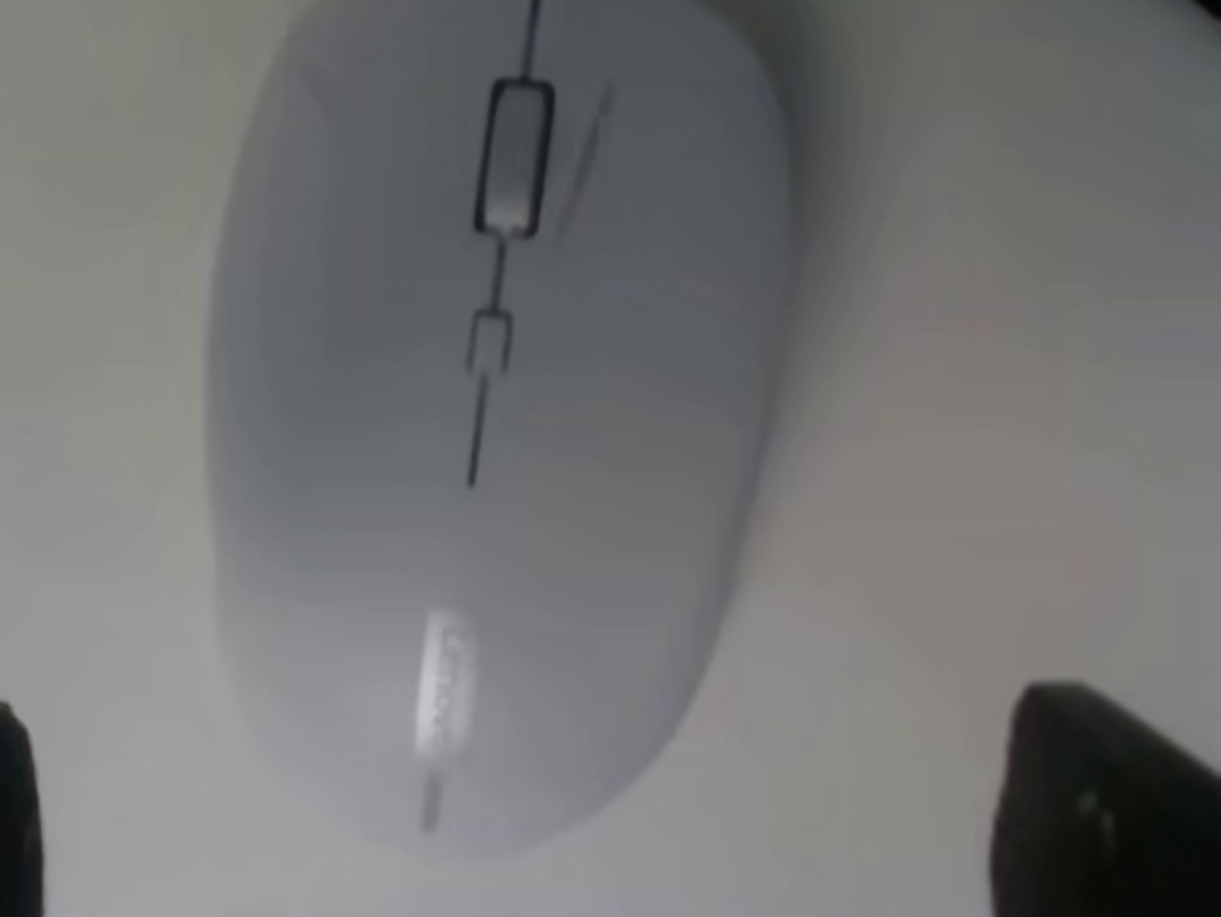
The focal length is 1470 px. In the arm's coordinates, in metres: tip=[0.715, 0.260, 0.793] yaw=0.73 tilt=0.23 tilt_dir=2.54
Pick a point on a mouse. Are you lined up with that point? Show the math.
Mouse: at (492, 387)
Going straight down, the gripper lands at: (503, 628)
Gap right in the picture ≈ -0.001 m
Gap up in the picture ≈ 0.025 m
Picture right, in the arm's axes = (cos(yaw), sin(yaw)) = (cos(0.73), sin(0.73)) = (0.745, 0.667)
Picture up, in the arm's axes = (-sin(yaw), cos(yaw)) = (-0.667, 0.745)
Move = gap right × picture right + gap up × picture up = -0.001 × (0.745, 0.667) + 0.025 × (-0.667, 0.745) = (-0.017, 0.018) m
New position = tip + move = (0.715, 0.260) + (-0.017, 0.018) = (0.698, 0.278) m
Length of the move = √((-0.017)² + 0.018²) = 0.025 m
Lined up (within 0.02 m)? 0.025 ≥ 0.02, so no
